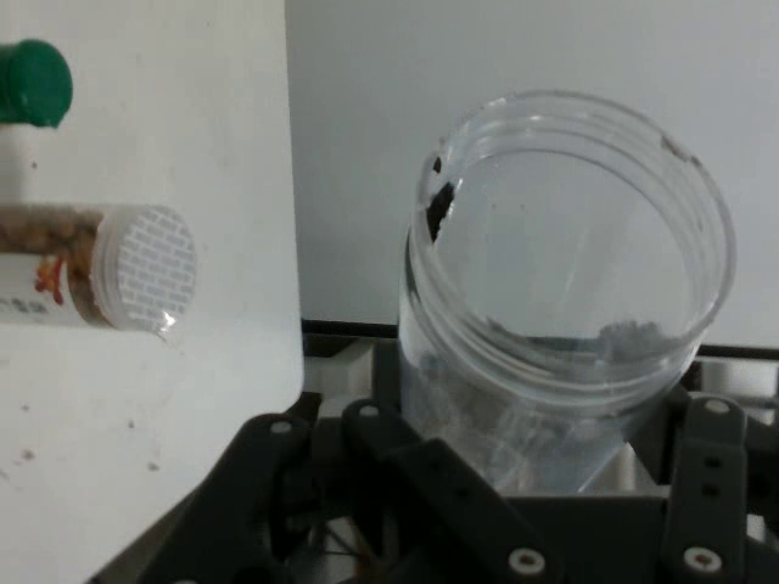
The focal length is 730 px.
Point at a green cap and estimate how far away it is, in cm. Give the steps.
Location: (37, 82)
Endpoints: (36, 40), (36, 125)
Size in pixels = 125 - 40 = 85 px
Actual size ≈ 3.5 cm
Distance from the camera = focal length · actual size / size in pixels = 730 · 3.5 / 85 = 30.1 cm
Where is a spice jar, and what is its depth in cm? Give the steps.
Location: (93, 267)
Endpoints: (96, 325), (98, 207)
Size in pixels = √((98 - 96)² + (325 - 207)²) = 118 px
Actual size ≈ 5.8 cm
Distance from the camera = focal length · actual size / size in pixels = 730 · 5.8 / 118 = 35.9 cm
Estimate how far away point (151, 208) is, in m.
0.363
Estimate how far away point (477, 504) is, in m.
0.104
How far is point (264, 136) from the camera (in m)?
0.726
